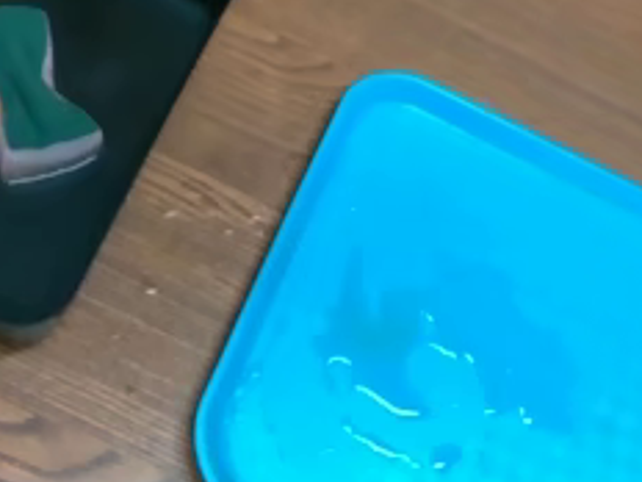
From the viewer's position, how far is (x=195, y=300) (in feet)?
1.61

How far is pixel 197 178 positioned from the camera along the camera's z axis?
0.53 m

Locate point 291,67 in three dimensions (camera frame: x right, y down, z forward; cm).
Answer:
(-1.8, -11.2, 58.1)

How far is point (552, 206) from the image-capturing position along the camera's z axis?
58.3 centimetres

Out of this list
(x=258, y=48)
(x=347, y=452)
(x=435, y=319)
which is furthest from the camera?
(x=258, y=48)

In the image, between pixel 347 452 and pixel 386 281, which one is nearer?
pixel 347 452

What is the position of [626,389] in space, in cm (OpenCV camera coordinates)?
(18.4, 8.9, 53.4)

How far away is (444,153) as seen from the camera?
1.895 ft

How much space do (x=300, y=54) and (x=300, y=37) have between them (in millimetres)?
14

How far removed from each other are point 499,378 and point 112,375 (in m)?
0.21

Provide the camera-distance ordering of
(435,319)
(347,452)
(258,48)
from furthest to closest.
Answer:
(258,48) > (435,319) > (347,452)

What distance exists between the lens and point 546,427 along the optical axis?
1.668ft

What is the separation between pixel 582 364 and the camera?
21.02 inches

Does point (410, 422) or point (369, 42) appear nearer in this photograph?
point (410, 422)

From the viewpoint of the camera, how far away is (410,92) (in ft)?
1.91

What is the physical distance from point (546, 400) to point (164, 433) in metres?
0.21

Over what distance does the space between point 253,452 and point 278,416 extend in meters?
0.02

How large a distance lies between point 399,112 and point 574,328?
0.578 feet

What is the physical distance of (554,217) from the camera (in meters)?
0.58

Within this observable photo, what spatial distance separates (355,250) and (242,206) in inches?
2.77

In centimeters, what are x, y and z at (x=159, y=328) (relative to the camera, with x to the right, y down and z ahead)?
(-8.2, 4.4, 47.9)

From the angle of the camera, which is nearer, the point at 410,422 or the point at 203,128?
the point at 410,422

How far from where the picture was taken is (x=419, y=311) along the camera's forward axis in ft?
1.71
